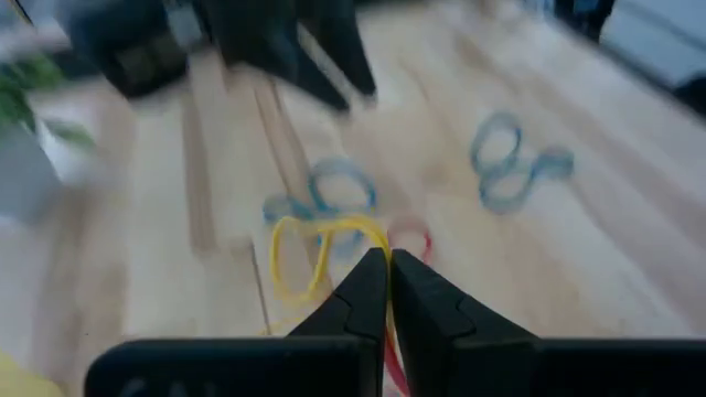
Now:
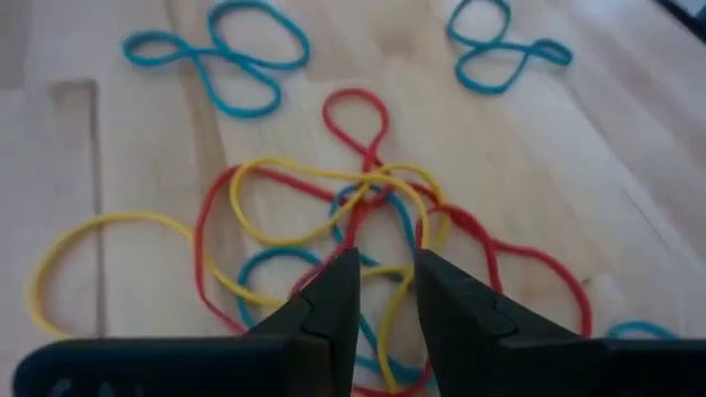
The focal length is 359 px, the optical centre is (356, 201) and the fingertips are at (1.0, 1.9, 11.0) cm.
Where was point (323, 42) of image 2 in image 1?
[382, 185]
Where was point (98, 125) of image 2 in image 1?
[259, 272]
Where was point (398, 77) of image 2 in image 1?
[437, 204]
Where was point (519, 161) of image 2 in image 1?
[532, 259]
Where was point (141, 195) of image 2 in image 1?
[288, 310]
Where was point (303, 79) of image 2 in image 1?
[372, 216]
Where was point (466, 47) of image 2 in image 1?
[486, 170]
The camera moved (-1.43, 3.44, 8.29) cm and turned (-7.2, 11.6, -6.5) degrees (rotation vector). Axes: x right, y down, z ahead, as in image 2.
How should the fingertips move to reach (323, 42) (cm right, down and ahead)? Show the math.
Same point in image 1: (382, 185)
Lens distortion: small
With the camera's turn undone = (382, 185) rotated by (7.2, -11.6, 6.5) degrees = (313, 138)
Parallax in y = 138 - 42 = 96 px
Pixels from centre = 138 - 201 = -63 px
Depth = (focal length · move down - pixels from centre · move ahead) / parallax = (359 · 3.44 - (-63) · 8.29) / 96 = (1234.96 - (-522.27)) / 96 = 1757.23 / 96 = 18.3 cm
Right of the camera = (x - centre x) · depth / focal length = (323 - 356) · 18.3 / 359 = -1.7 cm
Down from the camera = (y - centre y) · depth / focal length = (42 - 201) · 18.3 / 359 = -8.1 cm
Offset = (right, down, depth) - fingertips = (-1.7, -8.1, 18.3) - (1.0, 1.9, 11.0) = (-2.7, -10.0, 7.3) cm
Would closing now pinch that exact spot? no
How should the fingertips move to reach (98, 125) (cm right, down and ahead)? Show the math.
Same point in image 1: (259, 272)
Lens distortion: small
With the camera's turn undone = (259, 272) rotated by (7.2, -11.6, 6.5) degrees = (172, 213)
Parallax in y = 213 - 125 = 88 px
Pixels from centre = 213 - 201 = 12 px
Depth = (focal length · move down - pixels from centre · move ahead) / parallax = (359 · 3.44 - 12 · 8.29) / 88 = (1234.96 - 99.48) / 88 = 1135.48 / 88 = 12.9 cm
Right of the camera = (x - centre x) · depth / focal length = (98 - 356) · 12.9 / 359 = -9.3 cm
Down from the camera = (y - centre y) · depth / focal length = (125 - 201) · 12.9 / 359 = -2.7 cm
Offset = (right, down, depth) - fingertips = (-9.3, -2.7, 12.9) - (1.0, 1.9, 11.0) = (-10.3, -4.6, 1.9) cm
Would closing now pinch that exact spot? no
